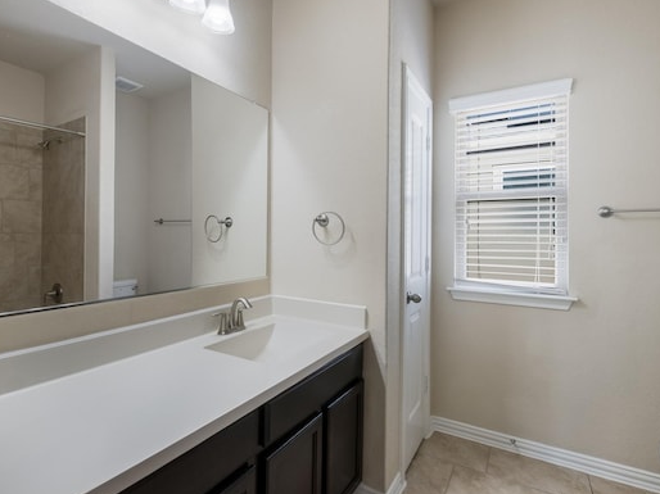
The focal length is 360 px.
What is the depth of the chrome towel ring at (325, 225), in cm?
175.0
